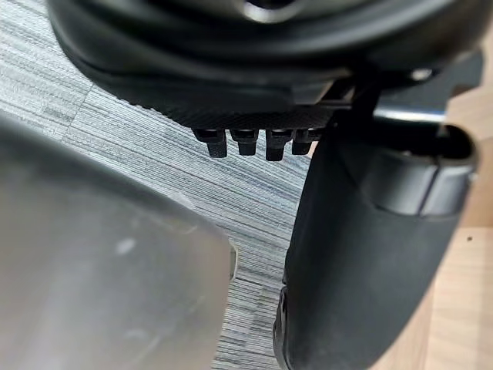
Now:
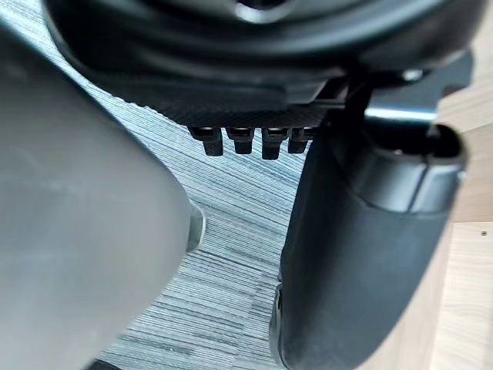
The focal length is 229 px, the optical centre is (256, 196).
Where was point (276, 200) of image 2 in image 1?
[274, 213]
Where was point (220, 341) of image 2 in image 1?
[222, 359]
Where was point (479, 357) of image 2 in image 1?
[472, 359]
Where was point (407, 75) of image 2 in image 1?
moved
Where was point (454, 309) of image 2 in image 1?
[445, 313]
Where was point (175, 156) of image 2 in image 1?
[173, 174]
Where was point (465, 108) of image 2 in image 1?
hidden
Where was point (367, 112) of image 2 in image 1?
moved
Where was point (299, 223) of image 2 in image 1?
on the gripper
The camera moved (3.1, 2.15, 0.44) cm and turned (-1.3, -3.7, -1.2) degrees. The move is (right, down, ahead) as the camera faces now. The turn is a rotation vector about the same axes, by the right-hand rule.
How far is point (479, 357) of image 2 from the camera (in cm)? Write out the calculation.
Match in image 1: (472, 359)
Lens distortion: too large to triangulate
Depth ≈ 43.9 cm
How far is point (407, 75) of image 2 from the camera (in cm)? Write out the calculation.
Match in image 1: it moved, so can't triangulate
Depth ≈ 4.5 cm
